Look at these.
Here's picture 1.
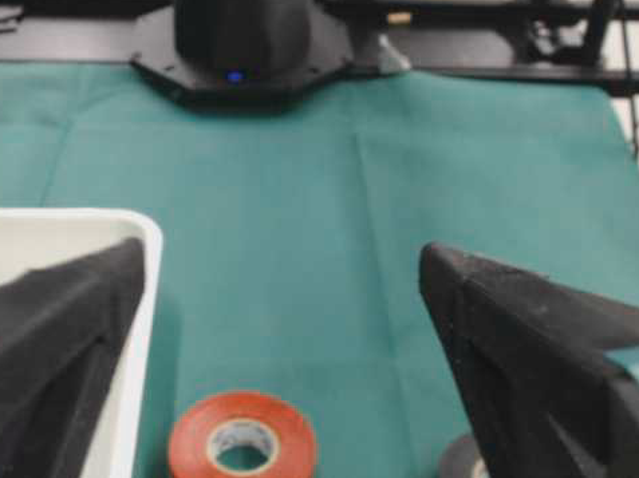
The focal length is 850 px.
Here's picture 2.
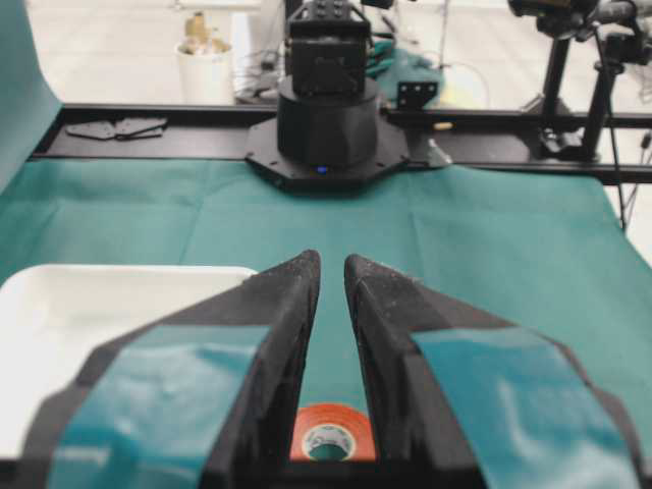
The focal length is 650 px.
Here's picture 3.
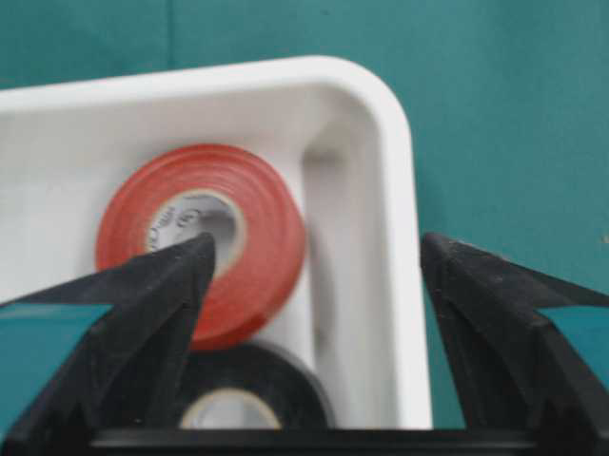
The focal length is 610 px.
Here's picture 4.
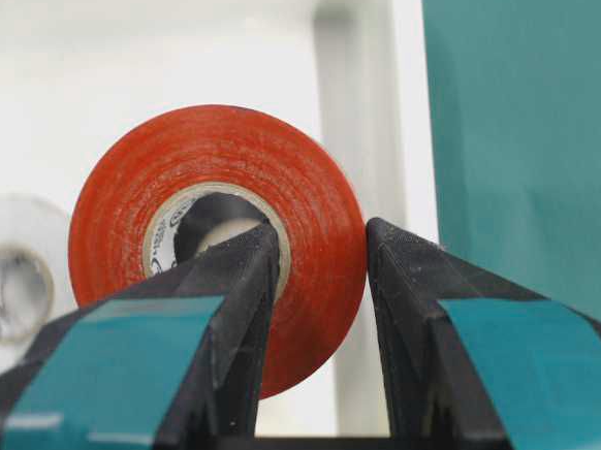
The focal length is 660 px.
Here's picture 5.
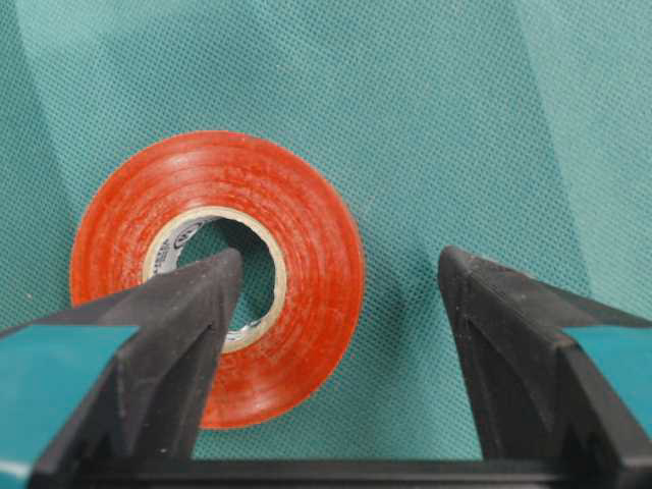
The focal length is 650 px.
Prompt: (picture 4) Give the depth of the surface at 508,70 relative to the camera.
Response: 24.6 centimeters.

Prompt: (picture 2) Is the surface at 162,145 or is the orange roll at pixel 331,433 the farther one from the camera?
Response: The surface at 162,145.

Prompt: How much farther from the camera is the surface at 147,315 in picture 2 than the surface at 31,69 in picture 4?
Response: 30.3 centimeters.

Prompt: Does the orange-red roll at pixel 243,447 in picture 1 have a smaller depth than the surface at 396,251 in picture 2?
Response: Yes.

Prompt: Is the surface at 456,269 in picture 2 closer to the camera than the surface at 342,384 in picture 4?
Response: No.

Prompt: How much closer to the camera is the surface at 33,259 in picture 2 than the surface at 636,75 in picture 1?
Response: 18.3 centimeters.

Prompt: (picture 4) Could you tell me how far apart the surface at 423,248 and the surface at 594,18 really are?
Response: 17.0 centimeters.

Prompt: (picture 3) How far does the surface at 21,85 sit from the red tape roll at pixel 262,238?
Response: 13.7 centimeters.

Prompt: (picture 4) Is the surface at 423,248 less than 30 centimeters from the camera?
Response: Yes.

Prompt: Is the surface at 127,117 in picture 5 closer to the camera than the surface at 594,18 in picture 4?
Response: Yes.

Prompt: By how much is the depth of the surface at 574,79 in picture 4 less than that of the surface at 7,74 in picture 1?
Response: 54.0 centimeters.

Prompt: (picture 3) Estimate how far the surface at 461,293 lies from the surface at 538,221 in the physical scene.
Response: 11.7 centimeters.

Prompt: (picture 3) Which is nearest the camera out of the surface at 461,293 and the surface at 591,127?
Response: The surface at 461,293.

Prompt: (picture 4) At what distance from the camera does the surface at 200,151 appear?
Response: 15.4 centimeters.

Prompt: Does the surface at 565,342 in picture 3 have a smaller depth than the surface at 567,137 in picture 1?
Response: Yes.

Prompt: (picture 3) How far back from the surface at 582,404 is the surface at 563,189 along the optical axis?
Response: 15.2 centimeters.

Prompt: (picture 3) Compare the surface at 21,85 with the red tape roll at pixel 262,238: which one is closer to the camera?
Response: The red tape roll at pixel 262,238.

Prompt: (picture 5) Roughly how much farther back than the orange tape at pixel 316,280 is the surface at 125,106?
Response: 2.5 centimeters.

